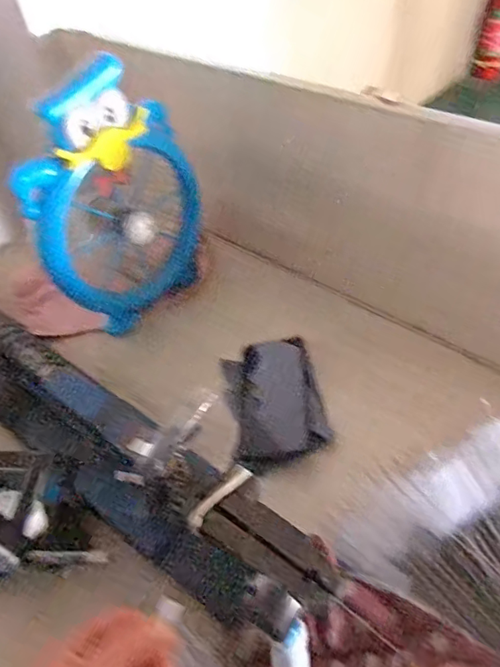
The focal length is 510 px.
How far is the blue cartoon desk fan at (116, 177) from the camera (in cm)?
62.7
